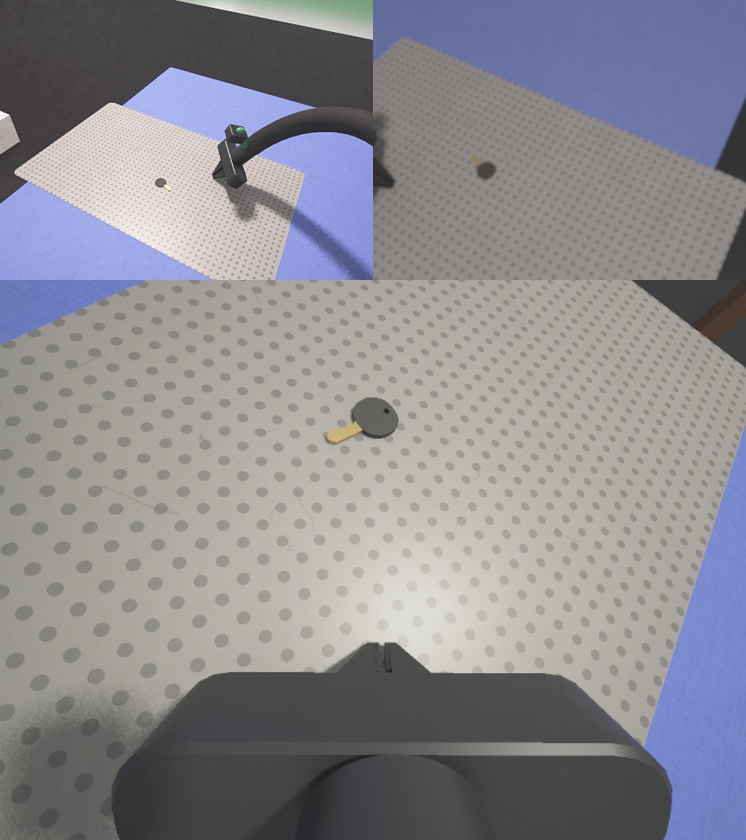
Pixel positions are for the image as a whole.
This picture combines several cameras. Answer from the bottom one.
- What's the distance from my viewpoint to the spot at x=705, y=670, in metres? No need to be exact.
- 0.20 metres
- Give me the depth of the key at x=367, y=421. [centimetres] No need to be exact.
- 20 centimetres
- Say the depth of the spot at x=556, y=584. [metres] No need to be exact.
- 0.20 metres
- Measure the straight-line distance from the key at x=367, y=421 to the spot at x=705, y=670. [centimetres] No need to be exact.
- 25 centimetres
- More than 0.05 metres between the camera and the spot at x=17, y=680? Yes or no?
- Yes
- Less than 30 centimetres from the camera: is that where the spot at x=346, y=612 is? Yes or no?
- Yes
